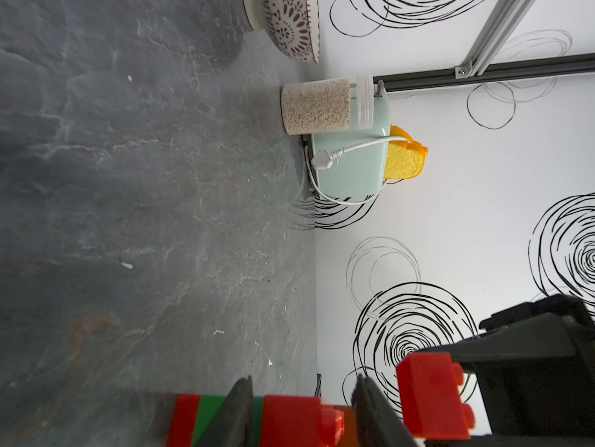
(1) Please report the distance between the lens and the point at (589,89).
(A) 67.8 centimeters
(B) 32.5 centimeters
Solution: (A) 67.8 centimeters
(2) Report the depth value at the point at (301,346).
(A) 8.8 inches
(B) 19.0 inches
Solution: (B) 19.0 inches
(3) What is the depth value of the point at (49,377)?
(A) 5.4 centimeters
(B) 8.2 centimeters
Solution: (B) 8.2 centimeters
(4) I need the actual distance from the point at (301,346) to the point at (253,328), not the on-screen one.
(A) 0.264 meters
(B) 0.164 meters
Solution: (A) 0.264 meters
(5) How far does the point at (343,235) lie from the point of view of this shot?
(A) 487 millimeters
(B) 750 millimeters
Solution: (B) 750 millimeters
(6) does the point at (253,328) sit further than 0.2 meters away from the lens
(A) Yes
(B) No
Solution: (A) Yes
